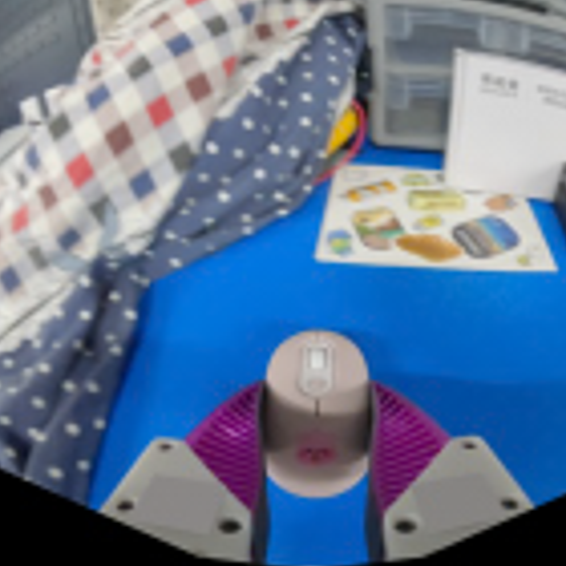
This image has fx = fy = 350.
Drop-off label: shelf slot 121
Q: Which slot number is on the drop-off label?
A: The label gives slot 121.
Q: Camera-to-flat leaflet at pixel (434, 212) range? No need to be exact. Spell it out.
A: Twelve inches.
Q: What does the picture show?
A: A gripper with purple fingers holds a beige computer mouse over a blue surface, with patterned cloth, a sheet of colorful pictures, a white card and a drawer unit around it.
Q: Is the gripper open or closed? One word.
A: Open
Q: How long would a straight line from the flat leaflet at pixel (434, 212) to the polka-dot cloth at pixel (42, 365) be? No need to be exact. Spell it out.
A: Fourteen inches.
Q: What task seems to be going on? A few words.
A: Grasping a computer mouse
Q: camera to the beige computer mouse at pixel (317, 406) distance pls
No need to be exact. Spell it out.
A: Five inches.
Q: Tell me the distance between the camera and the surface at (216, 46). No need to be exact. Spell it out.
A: Nine inches.
